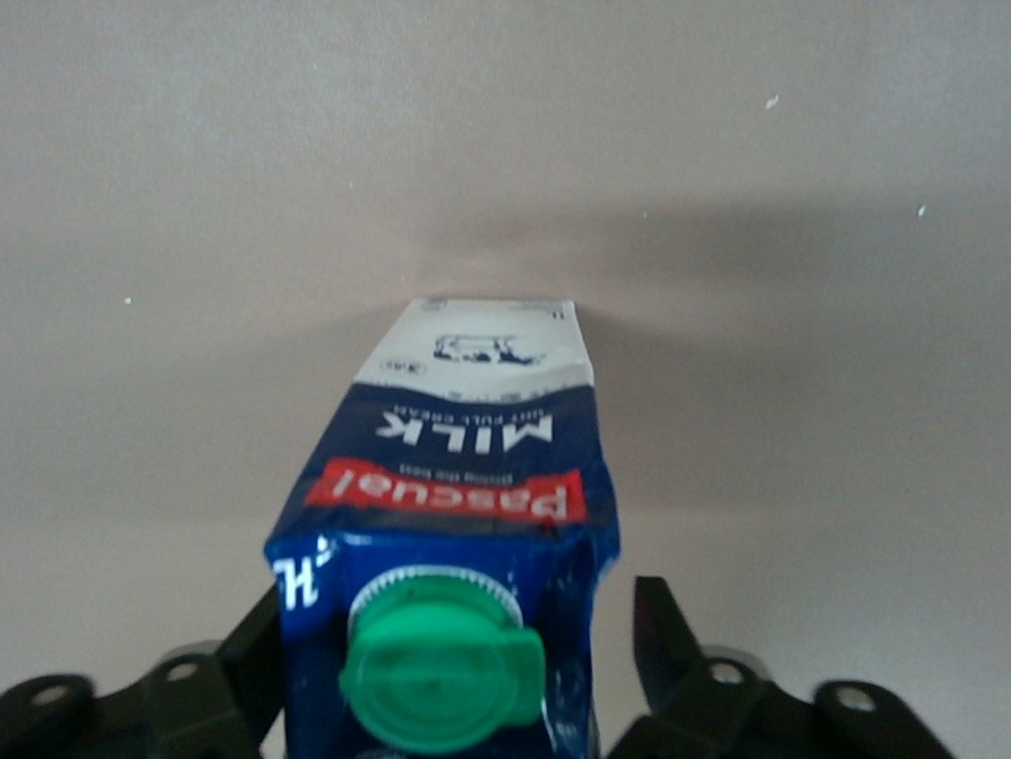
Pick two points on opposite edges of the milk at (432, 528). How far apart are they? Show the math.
True span: about 6.5 cm
Endpoints: (274, 528), (618, 528)
Span in the image = 618 - 274 = 344 px
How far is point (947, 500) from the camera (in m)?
0.32
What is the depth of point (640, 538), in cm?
32.9
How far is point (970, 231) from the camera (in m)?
0.27
